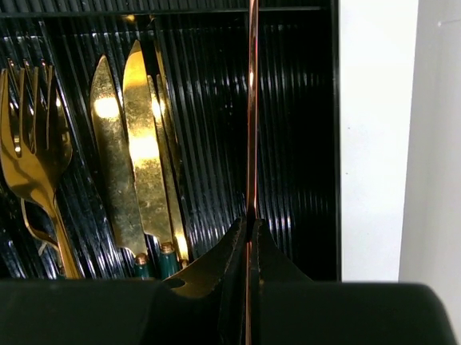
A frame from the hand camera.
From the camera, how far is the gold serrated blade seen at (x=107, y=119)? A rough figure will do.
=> 16cm
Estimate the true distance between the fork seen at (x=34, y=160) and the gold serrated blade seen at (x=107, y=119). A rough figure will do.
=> 4cm
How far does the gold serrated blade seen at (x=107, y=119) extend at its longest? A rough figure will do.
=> 10cm
